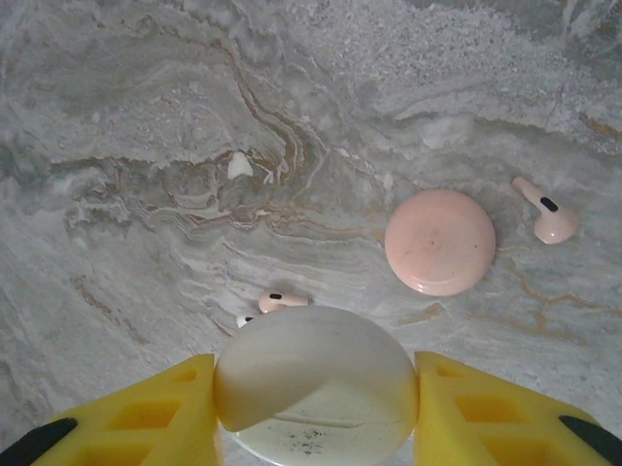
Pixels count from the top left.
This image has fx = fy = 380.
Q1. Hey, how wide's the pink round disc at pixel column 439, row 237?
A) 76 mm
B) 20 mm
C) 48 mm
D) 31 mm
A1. C)

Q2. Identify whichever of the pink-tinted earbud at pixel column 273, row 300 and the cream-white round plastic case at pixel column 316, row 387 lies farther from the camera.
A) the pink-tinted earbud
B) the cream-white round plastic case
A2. A)

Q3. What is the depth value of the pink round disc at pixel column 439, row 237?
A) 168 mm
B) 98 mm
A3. A)

